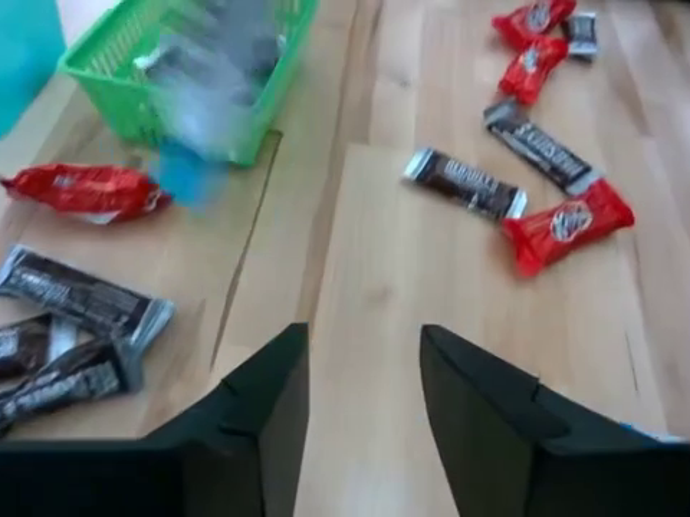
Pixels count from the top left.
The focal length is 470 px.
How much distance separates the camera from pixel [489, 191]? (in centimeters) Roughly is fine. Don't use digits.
Twenty-nine centimetres.
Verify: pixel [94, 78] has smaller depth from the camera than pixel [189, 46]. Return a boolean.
True
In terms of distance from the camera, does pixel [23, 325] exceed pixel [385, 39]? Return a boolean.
False
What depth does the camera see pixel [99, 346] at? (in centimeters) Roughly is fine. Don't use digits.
Twenty centimetres.
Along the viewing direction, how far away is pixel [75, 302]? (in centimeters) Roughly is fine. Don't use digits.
Twenty-one centimetres.
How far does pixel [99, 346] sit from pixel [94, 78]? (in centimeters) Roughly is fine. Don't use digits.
Fourteen centimetres.
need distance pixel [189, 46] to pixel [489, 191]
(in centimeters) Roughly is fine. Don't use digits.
Twenty-two centimetres.
